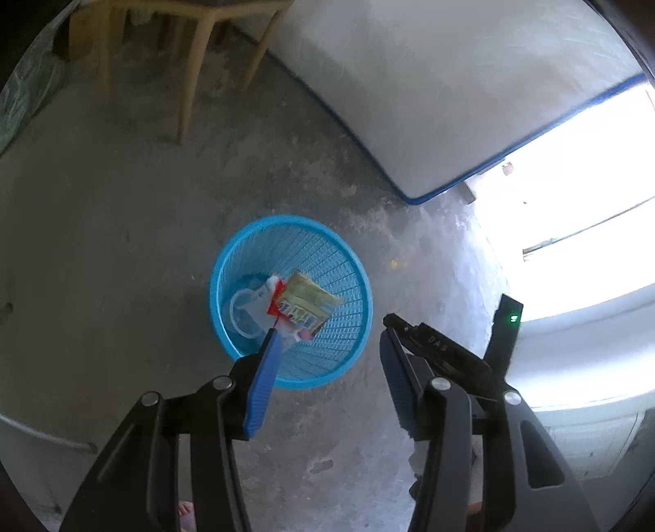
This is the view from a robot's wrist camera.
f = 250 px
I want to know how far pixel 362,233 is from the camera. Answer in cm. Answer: 72.8
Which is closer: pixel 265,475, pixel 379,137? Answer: pixel 265,475
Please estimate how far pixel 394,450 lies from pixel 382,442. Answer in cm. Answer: 7.0
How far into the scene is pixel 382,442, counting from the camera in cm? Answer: 60.1
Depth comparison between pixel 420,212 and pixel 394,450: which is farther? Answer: pixel 420,212
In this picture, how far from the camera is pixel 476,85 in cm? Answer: 47.8
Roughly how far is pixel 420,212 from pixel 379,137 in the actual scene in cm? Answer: 33.7
